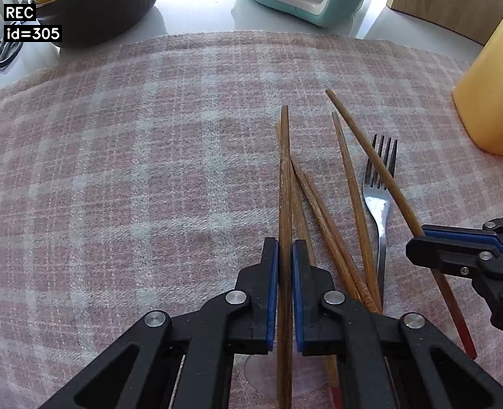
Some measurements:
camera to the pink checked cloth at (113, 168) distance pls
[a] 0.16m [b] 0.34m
[a]
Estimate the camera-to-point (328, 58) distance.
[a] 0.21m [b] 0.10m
[a]
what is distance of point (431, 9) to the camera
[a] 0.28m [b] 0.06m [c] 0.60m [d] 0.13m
[a]
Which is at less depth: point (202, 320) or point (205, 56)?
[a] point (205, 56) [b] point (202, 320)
[b]
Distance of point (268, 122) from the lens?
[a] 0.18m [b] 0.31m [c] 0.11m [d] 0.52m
[a]
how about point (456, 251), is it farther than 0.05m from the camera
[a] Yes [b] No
[a]
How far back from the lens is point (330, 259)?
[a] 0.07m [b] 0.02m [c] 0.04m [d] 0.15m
[d]
